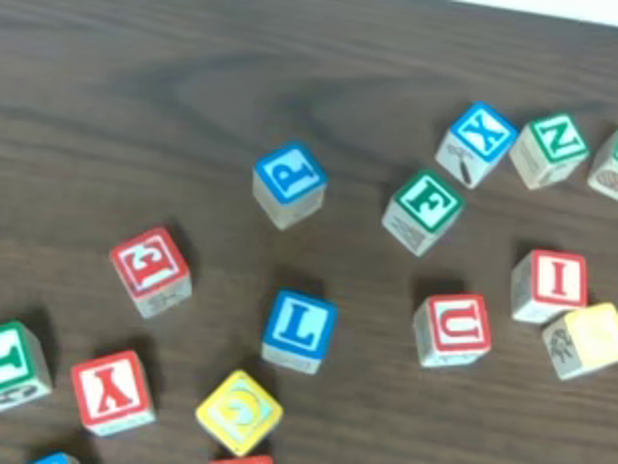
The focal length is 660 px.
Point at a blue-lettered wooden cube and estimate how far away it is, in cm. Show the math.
Pixel: (301, 325)
Edges: (270, 322), (329, 342)
Size in the image = sqrt((329 - 270)**2 + (342 - 322)**2) = 62 px
True size ~ 3.1 cm
Distance = focal length * true size / size in the image = 660 * 3.1 / 62 = 33.0 cm
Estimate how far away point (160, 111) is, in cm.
38.4
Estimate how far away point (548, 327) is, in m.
0.370
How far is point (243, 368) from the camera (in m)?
0.344
